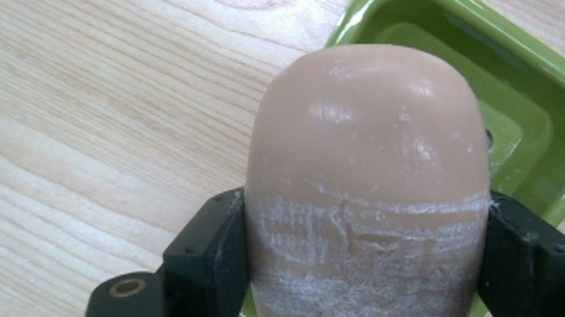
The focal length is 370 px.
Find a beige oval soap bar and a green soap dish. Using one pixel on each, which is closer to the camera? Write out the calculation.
Beige oval soap bar: pixel (369, 195), depth ≈ 7.5 cm
Green soap dish: pixel (545, 105), depth ≈ 12.3 cm
Comparison: 7.5 < 12.3
Answer: beige oval soap bar
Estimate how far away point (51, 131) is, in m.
0.155
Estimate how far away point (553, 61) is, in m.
0.102
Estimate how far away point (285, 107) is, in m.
0.077
